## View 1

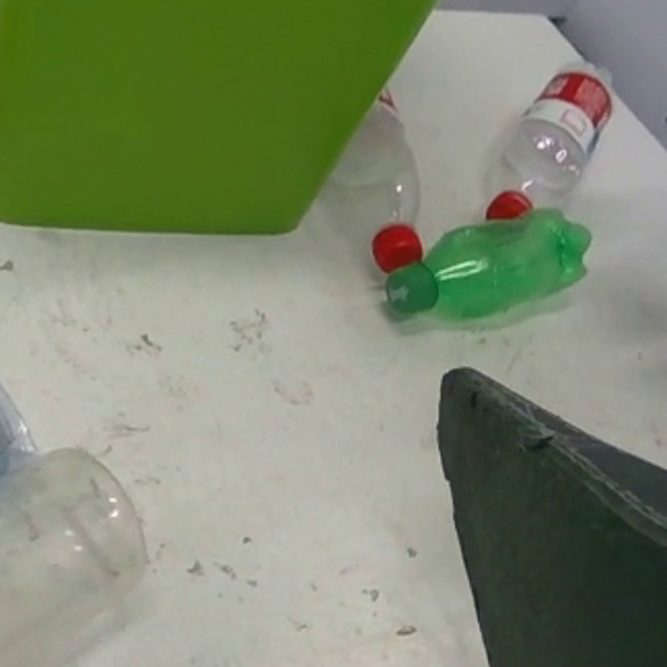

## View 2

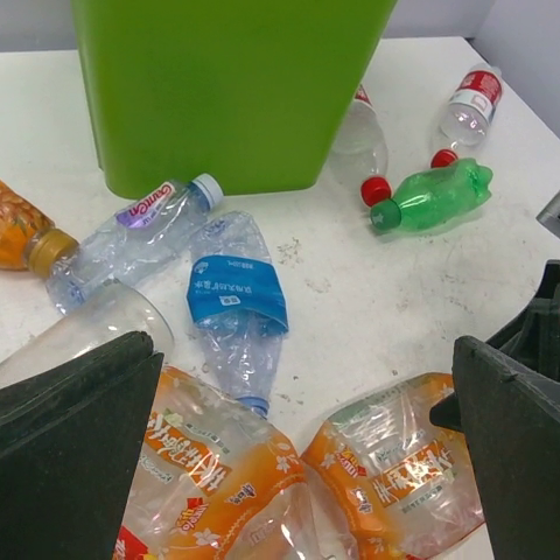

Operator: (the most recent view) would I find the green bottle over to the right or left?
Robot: right
